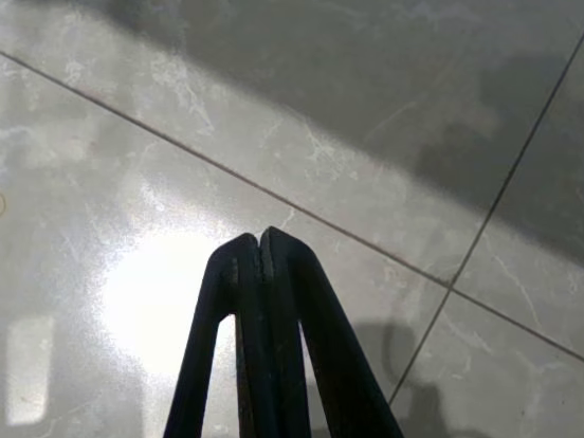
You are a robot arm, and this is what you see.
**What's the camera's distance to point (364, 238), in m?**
0.63 m

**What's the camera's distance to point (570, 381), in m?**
0.62 m

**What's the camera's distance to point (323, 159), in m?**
0.64 m

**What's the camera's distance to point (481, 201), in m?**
0.64 m

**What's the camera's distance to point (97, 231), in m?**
0.62 m

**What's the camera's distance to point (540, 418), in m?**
0.61 m

